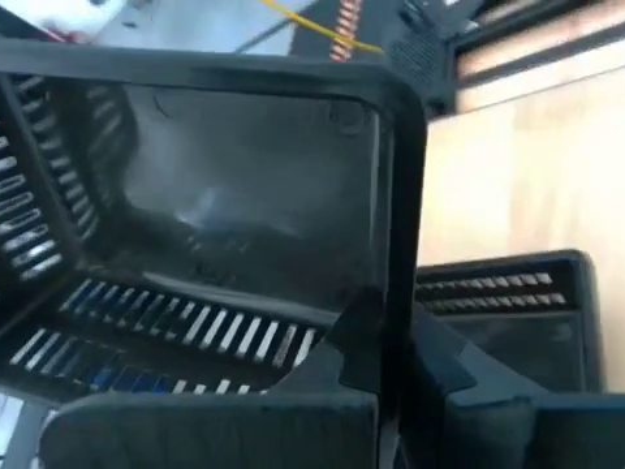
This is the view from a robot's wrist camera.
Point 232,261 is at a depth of 0.162 metres.
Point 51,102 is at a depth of 0.153 metres.
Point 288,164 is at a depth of 0.134 metres.
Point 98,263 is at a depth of 0.185 metres.
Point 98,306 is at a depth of 0.175 metres.
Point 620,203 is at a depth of 0.340 metres.
